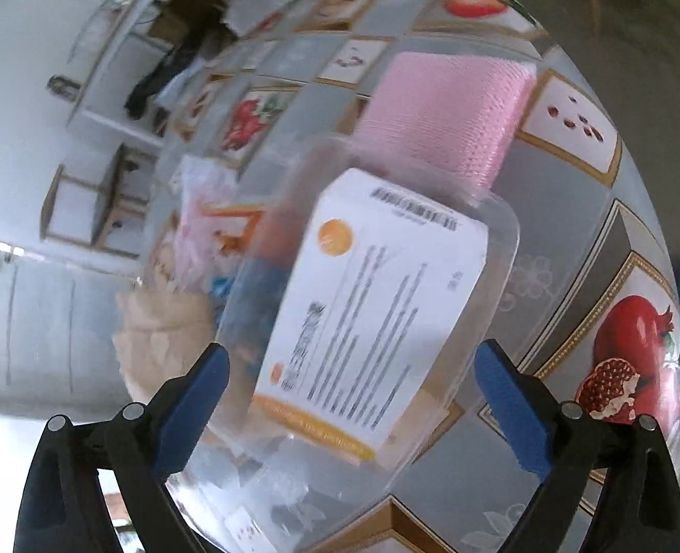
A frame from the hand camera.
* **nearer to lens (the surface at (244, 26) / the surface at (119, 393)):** the surface at (244, 26)
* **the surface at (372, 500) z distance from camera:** 16 centimeters
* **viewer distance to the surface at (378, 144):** 18 centimeters
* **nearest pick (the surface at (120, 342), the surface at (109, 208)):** the surface at (120, 342)
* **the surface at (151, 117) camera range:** 141 centimeters
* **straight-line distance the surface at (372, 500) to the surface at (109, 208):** 133 centimeters
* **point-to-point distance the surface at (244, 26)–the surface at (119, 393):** 193 centimeters
